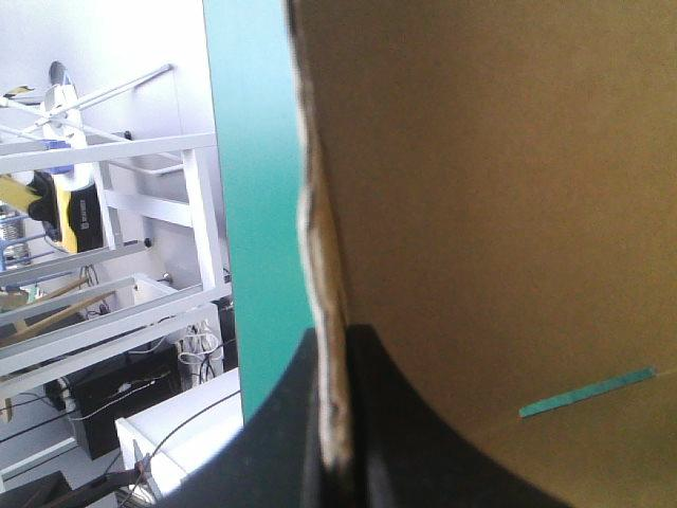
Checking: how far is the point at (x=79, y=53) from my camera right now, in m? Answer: 2.64
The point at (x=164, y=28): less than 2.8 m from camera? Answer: yes
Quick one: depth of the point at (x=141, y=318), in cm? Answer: 189
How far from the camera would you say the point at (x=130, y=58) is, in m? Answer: 2.26
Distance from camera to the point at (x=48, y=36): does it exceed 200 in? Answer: no
